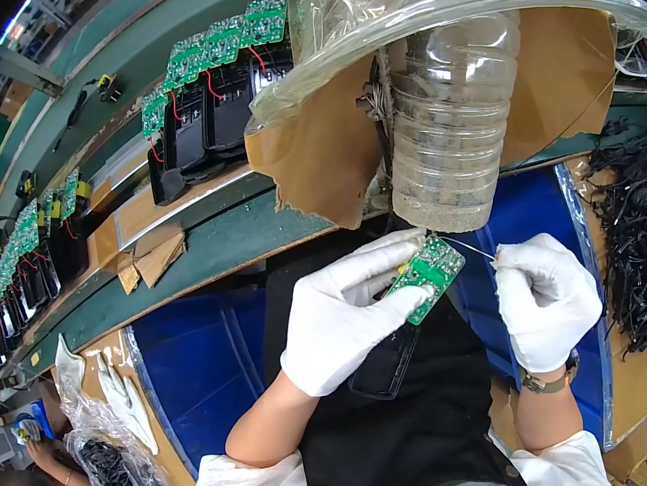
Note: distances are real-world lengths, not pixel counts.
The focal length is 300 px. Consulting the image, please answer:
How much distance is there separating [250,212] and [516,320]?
272 millimetres

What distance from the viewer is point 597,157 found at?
0.853 ft

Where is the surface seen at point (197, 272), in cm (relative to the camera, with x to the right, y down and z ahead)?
(-14.7, 2.9, 31.9)

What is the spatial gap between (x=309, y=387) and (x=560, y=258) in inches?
7.61

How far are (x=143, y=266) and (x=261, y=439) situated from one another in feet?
0.816

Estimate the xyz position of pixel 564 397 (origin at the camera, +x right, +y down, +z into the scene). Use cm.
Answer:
(23.9, 15.5, 19.2)

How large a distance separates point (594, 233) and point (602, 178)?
95 mm

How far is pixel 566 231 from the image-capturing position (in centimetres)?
29.7

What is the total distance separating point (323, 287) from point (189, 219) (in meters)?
0.206

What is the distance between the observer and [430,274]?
0.202m

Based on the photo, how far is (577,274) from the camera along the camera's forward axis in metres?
0.130

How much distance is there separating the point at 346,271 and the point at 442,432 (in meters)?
0.244

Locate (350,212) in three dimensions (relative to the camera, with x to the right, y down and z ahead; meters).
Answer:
(0.025, -0.029, 0.280)

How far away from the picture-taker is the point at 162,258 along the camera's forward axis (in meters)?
0.318

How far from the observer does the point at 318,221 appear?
302 mm

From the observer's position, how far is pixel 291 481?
0.229 metres

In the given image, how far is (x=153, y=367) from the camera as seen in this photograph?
0.380 m

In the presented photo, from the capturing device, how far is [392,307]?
0.190 m
